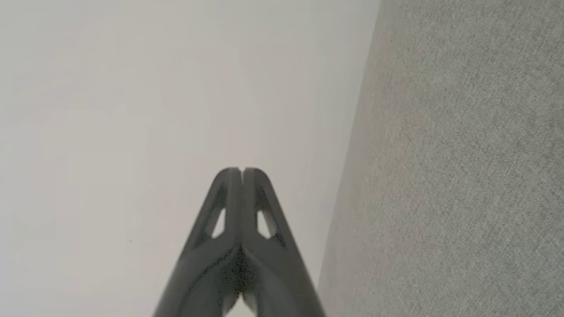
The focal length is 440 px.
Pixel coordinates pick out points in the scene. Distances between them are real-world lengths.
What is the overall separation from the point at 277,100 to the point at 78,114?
0.263m

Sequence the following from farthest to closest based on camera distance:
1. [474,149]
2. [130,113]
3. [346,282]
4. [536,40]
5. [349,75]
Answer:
[349,75], [130,113], [346,282], [474,149], [536,40]

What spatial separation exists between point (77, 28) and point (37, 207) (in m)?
0.274

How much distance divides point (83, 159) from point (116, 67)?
0.141m

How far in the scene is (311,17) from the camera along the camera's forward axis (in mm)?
573

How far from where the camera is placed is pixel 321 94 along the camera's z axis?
0.618m

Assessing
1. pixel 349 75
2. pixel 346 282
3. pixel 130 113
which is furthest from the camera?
pixel 349 75

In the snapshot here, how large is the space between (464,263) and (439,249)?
0.024 metres

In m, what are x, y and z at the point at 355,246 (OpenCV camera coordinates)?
(0.066, 0.079, 0.420)

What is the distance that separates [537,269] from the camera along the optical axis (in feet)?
0.626

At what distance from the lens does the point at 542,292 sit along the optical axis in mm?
189

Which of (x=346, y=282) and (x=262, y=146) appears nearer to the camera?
(x=346, y=282)

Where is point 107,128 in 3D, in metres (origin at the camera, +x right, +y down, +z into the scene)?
(-0.228, -0.038, 0.551)

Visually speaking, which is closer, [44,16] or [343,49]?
[44,16]

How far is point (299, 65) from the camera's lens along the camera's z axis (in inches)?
22.99

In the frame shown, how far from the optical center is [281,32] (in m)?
0.557

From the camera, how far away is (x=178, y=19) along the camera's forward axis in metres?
0.509

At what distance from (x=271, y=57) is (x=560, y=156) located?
429 mm

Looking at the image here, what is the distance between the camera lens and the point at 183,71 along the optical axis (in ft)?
1.762

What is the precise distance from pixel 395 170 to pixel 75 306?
606 mm

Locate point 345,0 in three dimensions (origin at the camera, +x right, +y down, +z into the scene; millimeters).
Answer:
(86, -213, 579)

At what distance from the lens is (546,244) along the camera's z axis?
18.5 cm

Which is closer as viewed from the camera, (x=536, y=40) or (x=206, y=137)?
(x=536, y=40)
